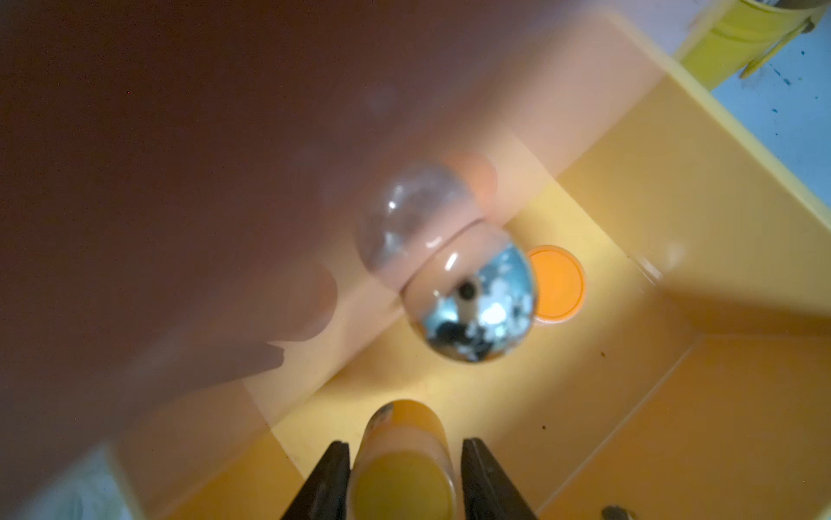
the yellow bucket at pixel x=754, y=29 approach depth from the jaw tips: 155 millimeters
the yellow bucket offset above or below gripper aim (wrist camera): Up: 133 millimeters
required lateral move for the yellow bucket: Right
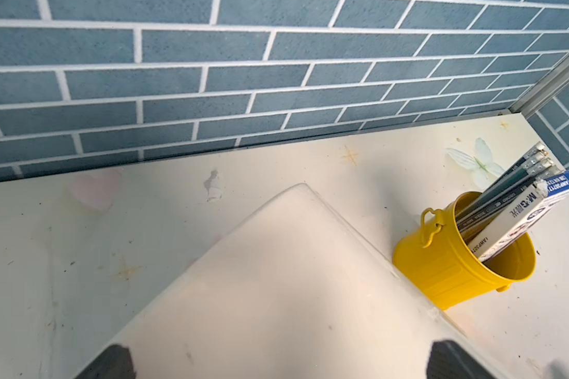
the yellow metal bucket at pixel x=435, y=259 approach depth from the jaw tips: 222 millimeters
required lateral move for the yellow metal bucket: Right
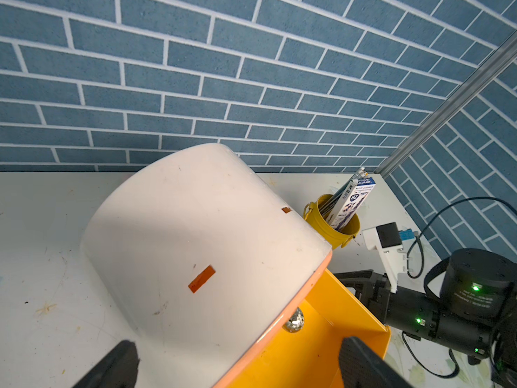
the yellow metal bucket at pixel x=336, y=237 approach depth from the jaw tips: 319 millimeters
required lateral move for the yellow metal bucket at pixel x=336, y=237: Right
